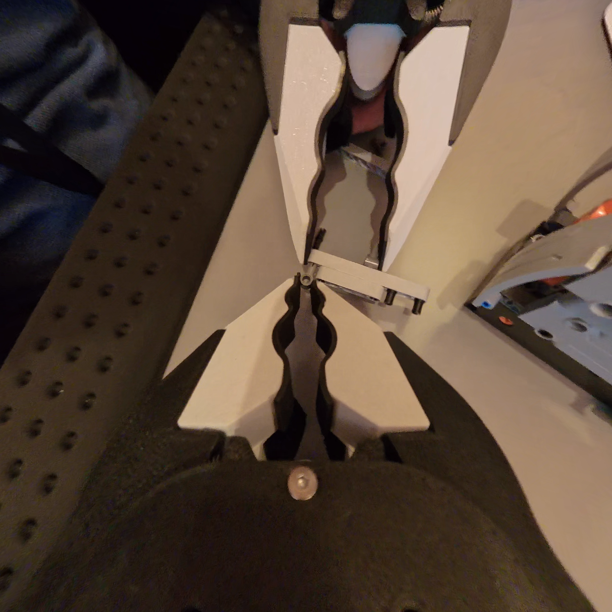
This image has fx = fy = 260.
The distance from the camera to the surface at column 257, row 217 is 0.20 meters.
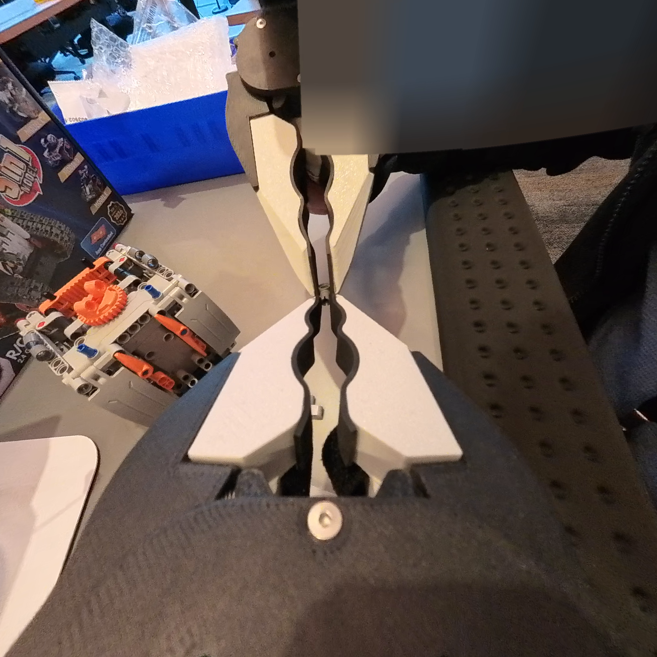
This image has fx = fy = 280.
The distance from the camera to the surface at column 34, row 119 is 0.28 meters.
